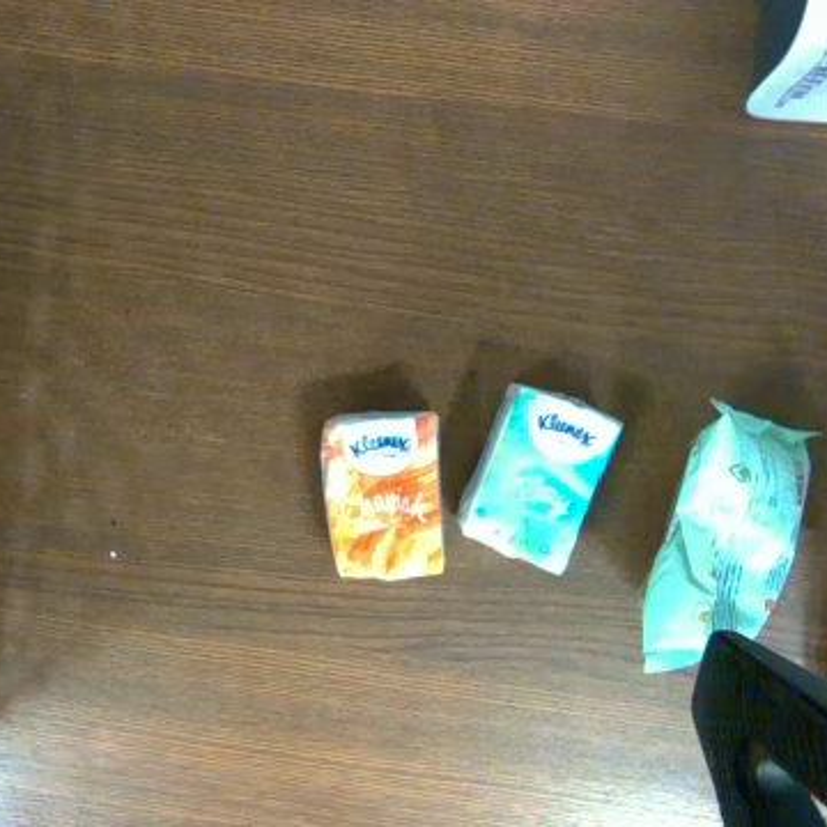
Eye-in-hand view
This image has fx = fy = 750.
How much farther forward along the gripper's pointing direction is the orange pack near 380,446 than the fingertips in millimetres?
=> 232 mm.
Identify whether the orange pack near 380,446 is left or right of the gripper in the image.
=> Right.
sideways offset the teal tissue pack near 552,437 vs gripper
Report lengths in millimetres.
=> Right 99 mm.
The teal tissue pack near 552,437 — how far ahead of the fingertips along the approach axis in millimetres?
=> 229 mm.
